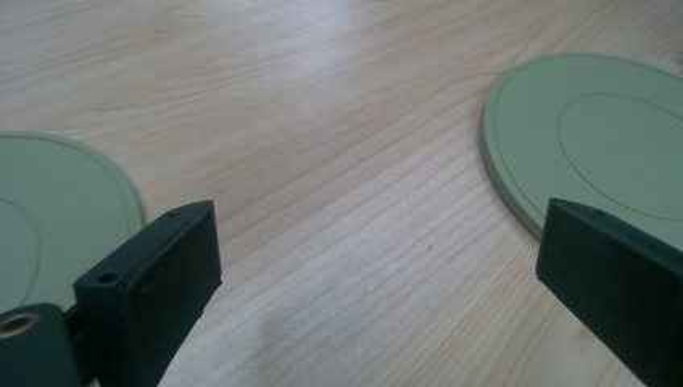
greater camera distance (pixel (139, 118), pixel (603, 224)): Pixel (139, 118).
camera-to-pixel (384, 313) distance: 140 mm.
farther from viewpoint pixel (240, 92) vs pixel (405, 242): Pixel (240, 92).
